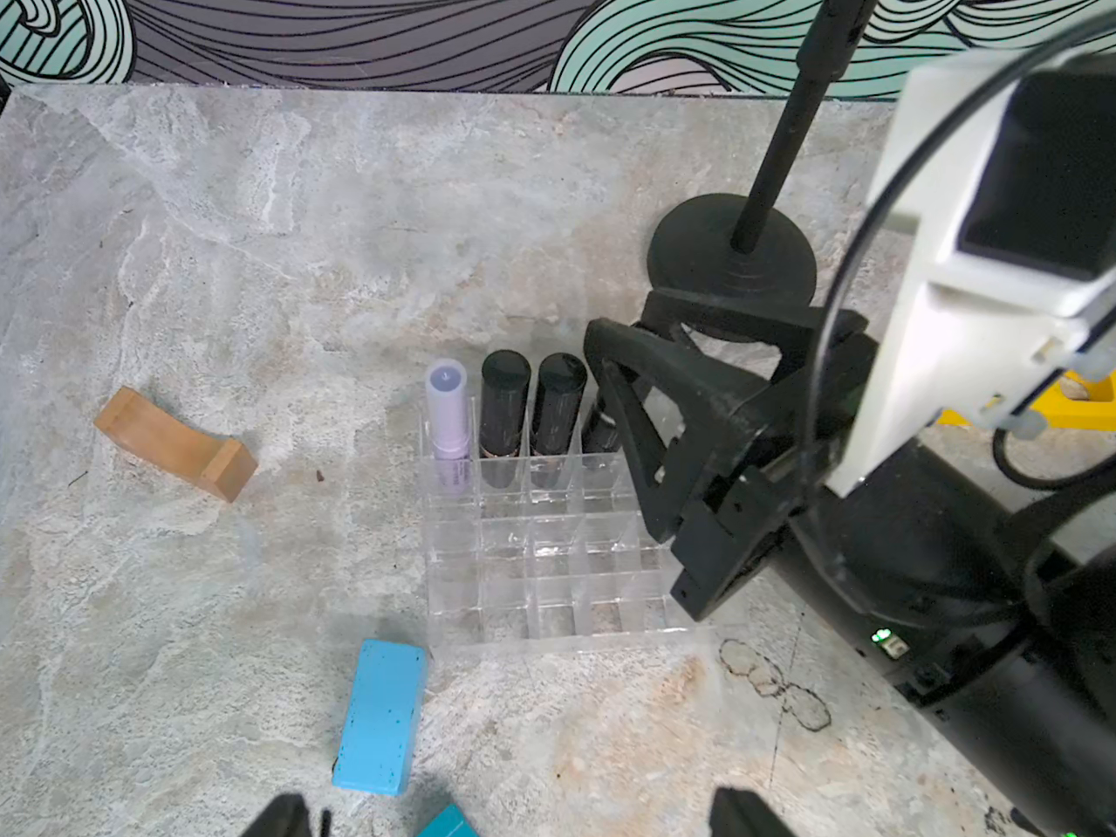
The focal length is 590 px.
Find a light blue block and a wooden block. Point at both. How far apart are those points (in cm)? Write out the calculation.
Light blue block: pixel (378, 742), depth ~ 24.6 cm
Wooden block: pixel (208, 462), depth ~ 31.2 cm
Difference across the image ~ 15.4 cm
Depth difference = 31.2 - 24.6 = 6.6 cm
Total distance = sqrt(difference across the image**2 + depth difference**2) = sqrt(15.4**2 + 6.6**2) = 16.8 cm
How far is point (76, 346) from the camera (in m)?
0.349
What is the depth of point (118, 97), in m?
0.436
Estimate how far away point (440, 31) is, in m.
0.451
